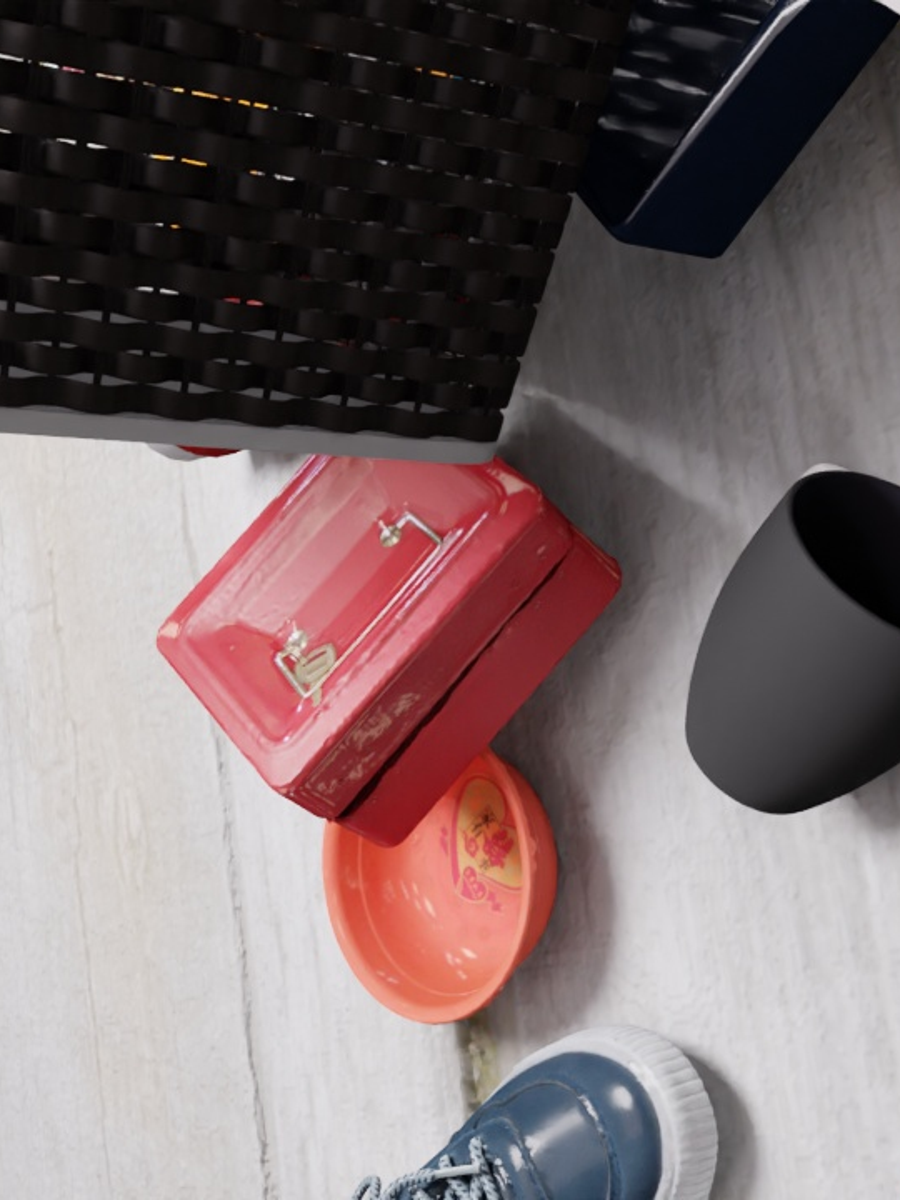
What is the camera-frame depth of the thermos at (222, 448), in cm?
73.3
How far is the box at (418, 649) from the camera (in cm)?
62.9
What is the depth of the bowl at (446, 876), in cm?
65.9
